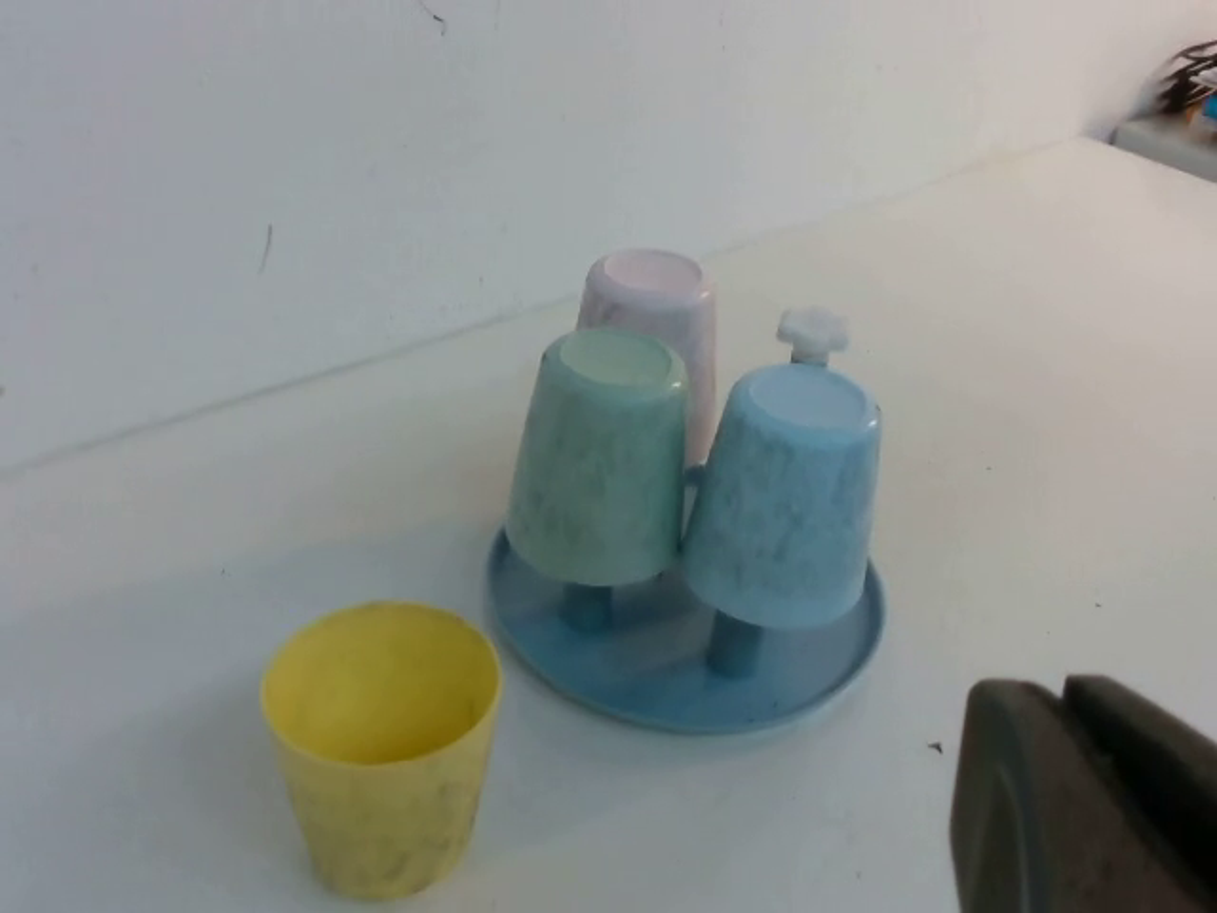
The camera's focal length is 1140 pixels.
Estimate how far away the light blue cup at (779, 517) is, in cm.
44.3
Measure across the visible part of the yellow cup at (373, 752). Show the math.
True size ≈ 6.8 cm
Edges: (286, 780), (495, 714)
Size in the image = √((495 − 286)² + (780 − 714)²) = 219 px
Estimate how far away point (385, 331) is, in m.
0.702
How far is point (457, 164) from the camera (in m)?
0.675
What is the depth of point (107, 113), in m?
0.535
